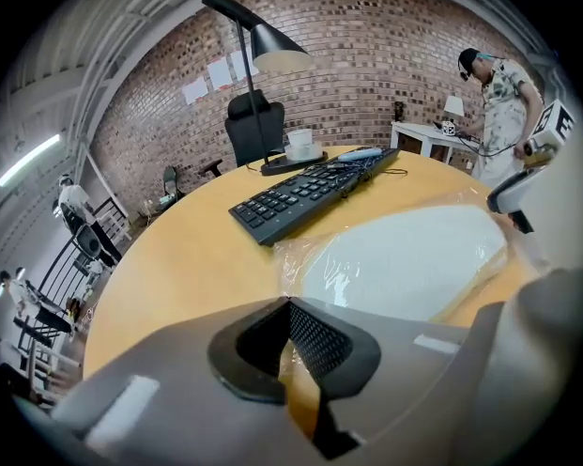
Q1. Depth of the spot at <397, 137> from the viewer in centimetres? A rough figure will do. Just the number.
A1. 105

Q2. What depth does the camera see the spot at <210, 117> at in centimetres? A rough figure will do. Just the number.
A2. 115

Q3. How much distance separates the camera from the spot at <247, 200> in centimetres? A rough figure will do. Just the number.
A3. 24

Q4. I'm trying to tell which is farther from the camera, the spot at <324, 159> or the spot at <349, 238>.
A4. spot at <324, 159>

